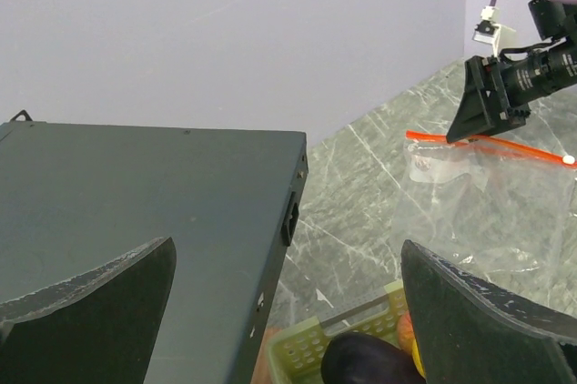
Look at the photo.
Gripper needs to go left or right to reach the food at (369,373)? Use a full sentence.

With the gripper as reference, the food at (369,373) sits to the right.

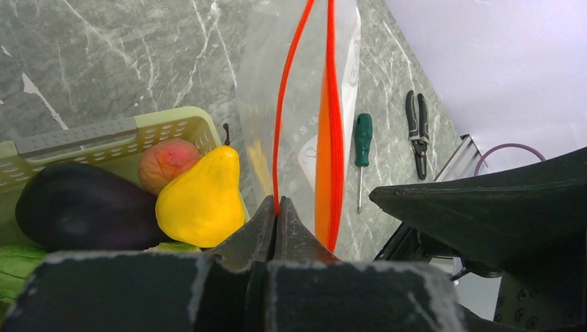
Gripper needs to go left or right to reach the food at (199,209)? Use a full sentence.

With the gripper as reference, the food at (199,209) sits to the left.

